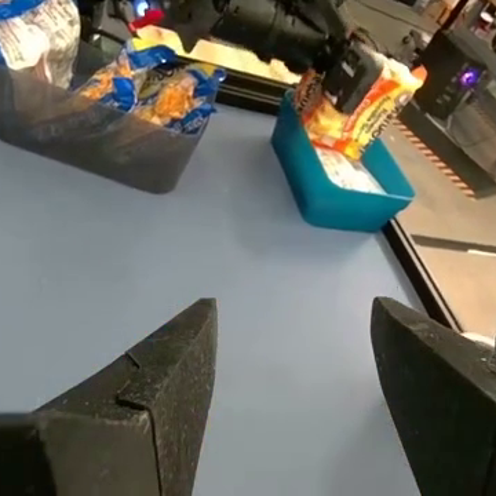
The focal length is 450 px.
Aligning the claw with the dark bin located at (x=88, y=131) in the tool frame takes sixteen centimetres to the left and one centimetre up.
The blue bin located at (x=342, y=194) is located thirty-eight centimetres from the end effector's fingertips.
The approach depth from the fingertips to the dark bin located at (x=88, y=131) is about thirty-one centimetres.
